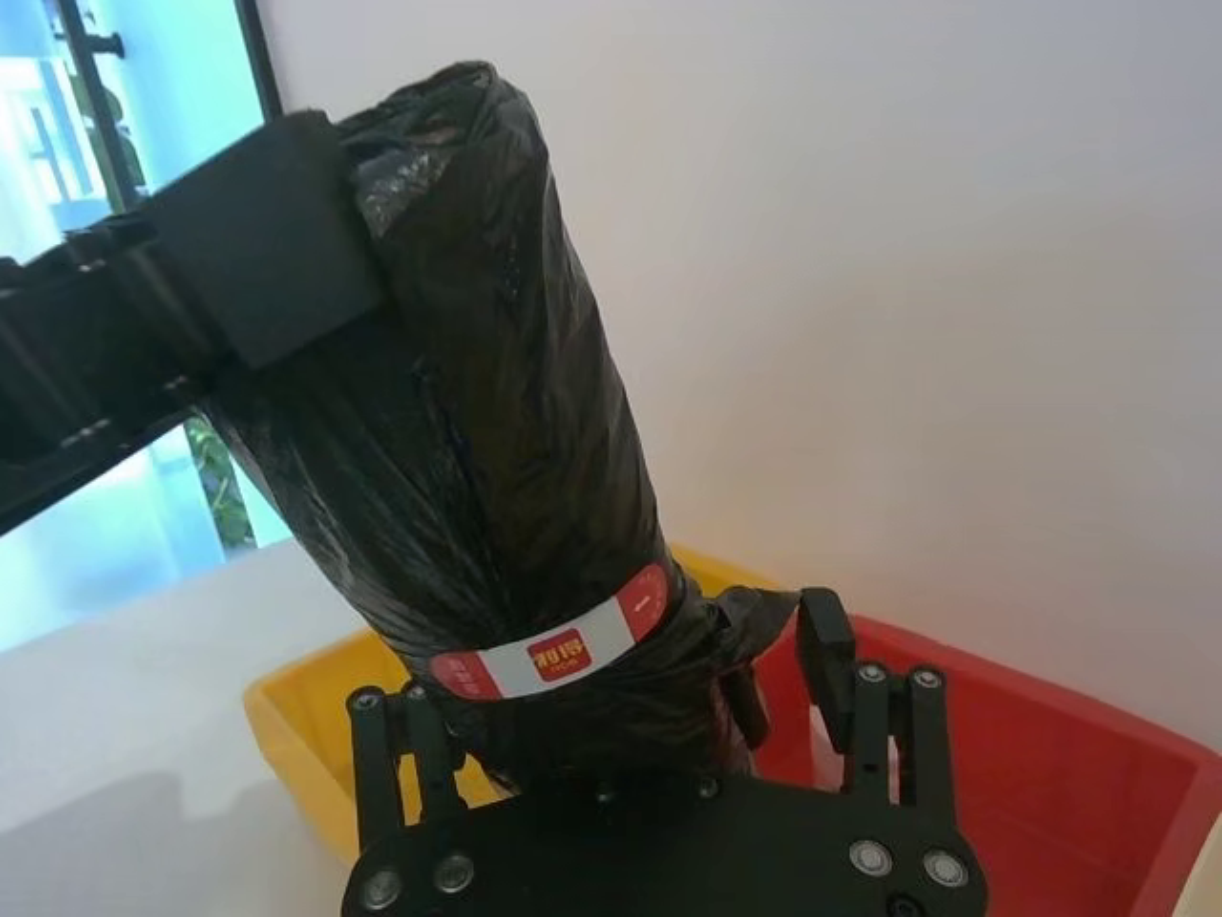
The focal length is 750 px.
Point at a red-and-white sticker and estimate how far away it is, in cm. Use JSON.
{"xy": [569, 650], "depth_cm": 11.4}
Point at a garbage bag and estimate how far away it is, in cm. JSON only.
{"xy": [447, 447], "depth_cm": 9.6}
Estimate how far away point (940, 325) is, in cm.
36.2
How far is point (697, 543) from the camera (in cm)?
53.9
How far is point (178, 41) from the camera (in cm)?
97.2
